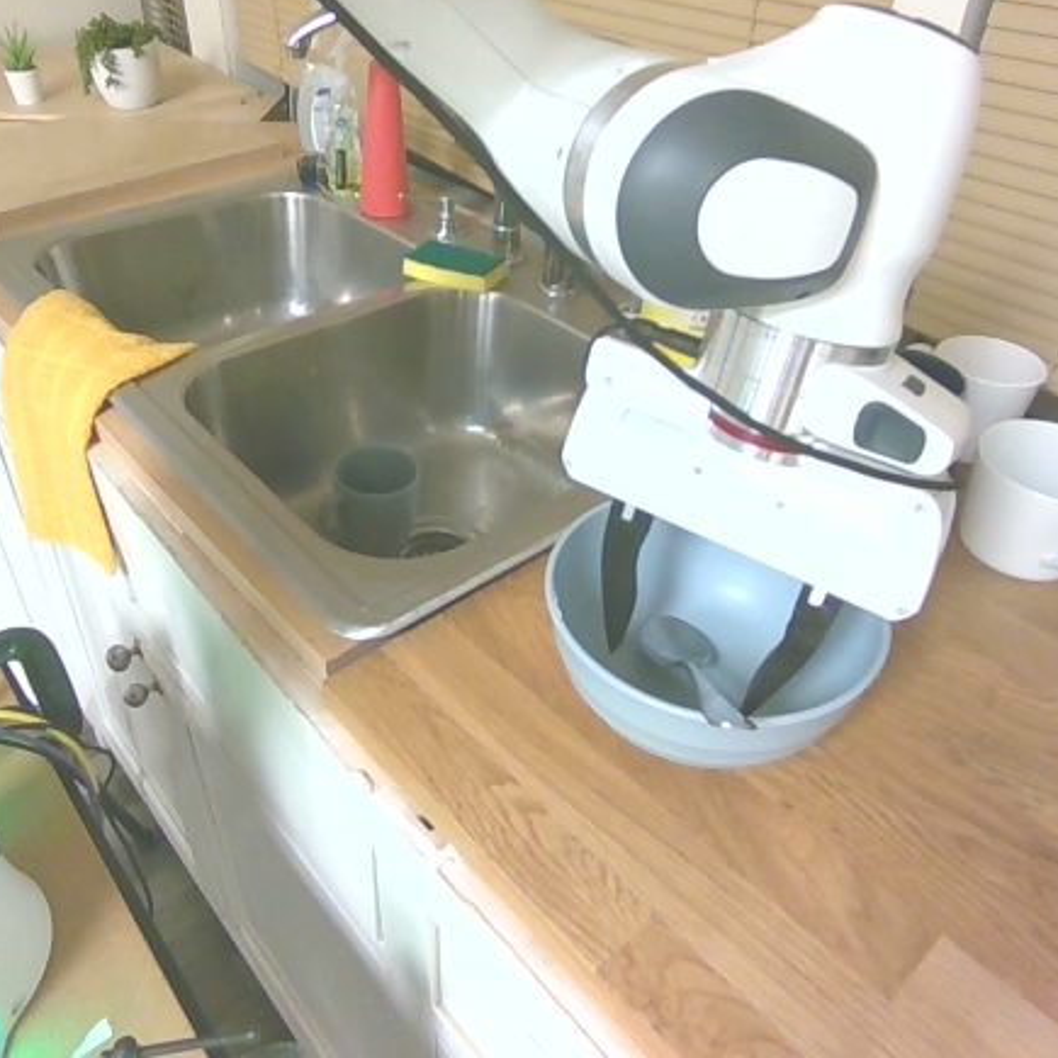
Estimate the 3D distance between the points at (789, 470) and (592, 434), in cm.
10.6
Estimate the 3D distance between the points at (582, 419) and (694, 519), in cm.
8.0
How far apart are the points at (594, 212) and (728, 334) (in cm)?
10.5
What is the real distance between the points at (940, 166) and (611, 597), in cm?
27.6
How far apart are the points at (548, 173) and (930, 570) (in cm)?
24.8
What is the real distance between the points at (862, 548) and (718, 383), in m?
0.104
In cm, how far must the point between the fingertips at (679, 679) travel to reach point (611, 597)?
6.2
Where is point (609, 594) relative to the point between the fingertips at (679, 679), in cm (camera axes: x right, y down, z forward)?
-4.1, -4.9, 0.0
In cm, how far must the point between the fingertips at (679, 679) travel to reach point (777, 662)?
6.7
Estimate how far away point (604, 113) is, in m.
0.379
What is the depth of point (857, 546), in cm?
45.4
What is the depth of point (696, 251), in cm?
36.1
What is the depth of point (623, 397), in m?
0.505
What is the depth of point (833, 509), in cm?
45.9
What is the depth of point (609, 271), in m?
0.392
